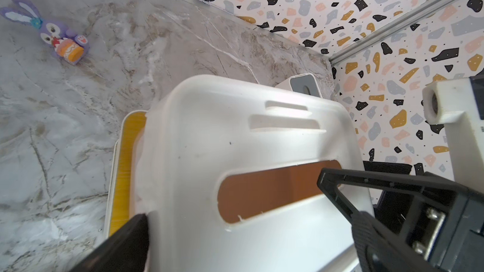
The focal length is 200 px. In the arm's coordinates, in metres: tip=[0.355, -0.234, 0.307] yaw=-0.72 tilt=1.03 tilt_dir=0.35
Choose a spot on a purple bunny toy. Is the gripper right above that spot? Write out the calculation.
Purple bunny toy: at (70, 46)
Where the gripper would land: (135, 205)
Offset right in the image ≈ -0.123 m
Offset up in the image ≈ 0.194 m
Image right, in the arm's axes = (cos(yaw), sin(yaw)) = (cos(-0.72), sin(-0.72)) = (0.752, -0.659)
Image up, in the arm's axes = (-sin(yaw), cos(yaw)) = (0.659, 0.752)
Move = offset right × image right + offset up × image up = -0.123 × (0.752, -0.659) + 0.194 × (0.659, 0.752) = (0.035, 0.227) m
Target = tip + move = (0.355, -0.234) + (0.035, 0.227) = (0.390, -0.007) m
Distance to move = √(0.035² + 0.227²) = 0.230 m
Lined up (within 0.02 m)? 0.230 ≥ 0.02, so no
